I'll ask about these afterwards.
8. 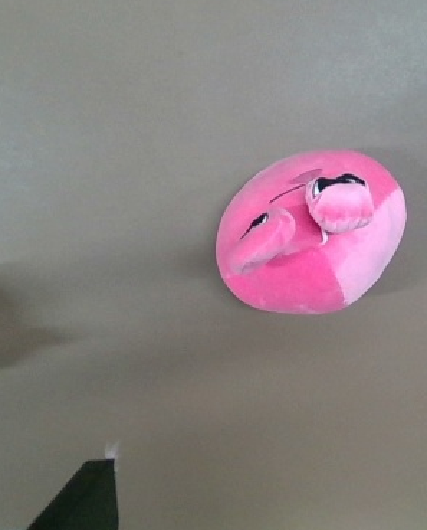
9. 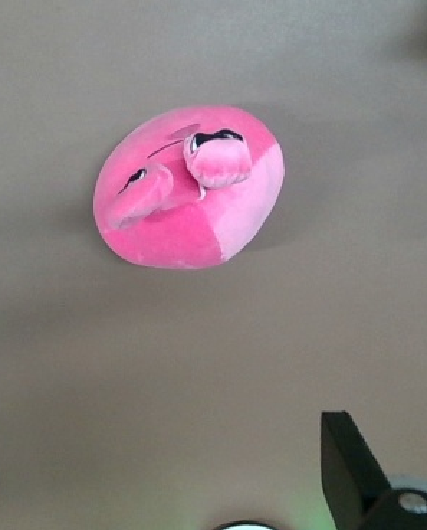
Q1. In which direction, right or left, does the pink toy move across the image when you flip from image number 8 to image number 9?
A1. left

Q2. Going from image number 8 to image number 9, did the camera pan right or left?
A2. right

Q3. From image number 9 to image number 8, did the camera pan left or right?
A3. left

